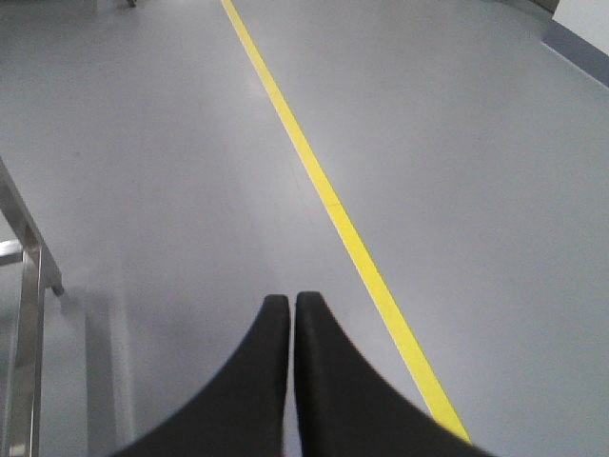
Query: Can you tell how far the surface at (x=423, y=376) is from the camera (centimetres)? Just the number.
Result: 111.3
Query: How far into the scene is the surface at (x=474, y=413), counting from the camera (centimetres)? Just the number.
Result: 105.7
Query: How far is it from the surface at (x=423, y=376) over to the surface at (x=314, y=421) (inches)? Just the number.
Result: 44.8
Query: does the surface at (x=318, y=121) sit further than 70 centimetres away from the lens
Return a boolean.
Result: True
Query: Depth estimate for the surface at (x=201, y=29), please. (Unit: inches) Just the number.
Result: 92.0
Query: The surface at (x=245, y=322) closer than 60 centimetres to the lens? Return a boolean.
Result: False
